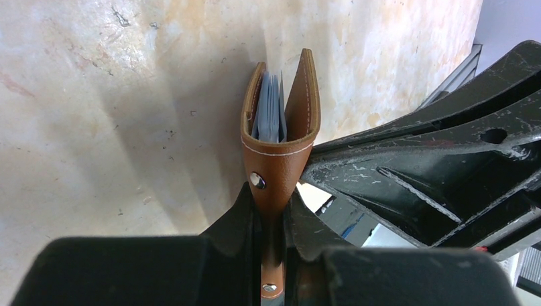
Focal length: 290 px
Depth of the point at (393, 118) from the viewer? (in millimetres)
326
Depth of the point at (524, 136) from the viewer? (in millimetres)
110
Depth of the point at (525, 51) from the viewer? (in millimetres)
131
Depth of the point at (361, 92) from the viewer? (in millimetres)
248
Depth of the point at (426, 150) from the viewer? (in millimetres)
123
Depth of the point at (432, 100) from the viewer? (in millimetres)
412
